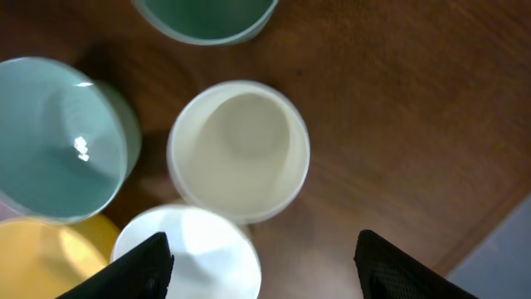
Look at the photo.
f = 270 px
Counting only the direction the gripper points, the mint cup at pixel (200, 22) is ahead of the jaw tips by 15.6 centimetres.
You point straight at the mint cup at pixel (200, 22) after moving 5.0 centimetres to the left and 7.0 centimetres up.
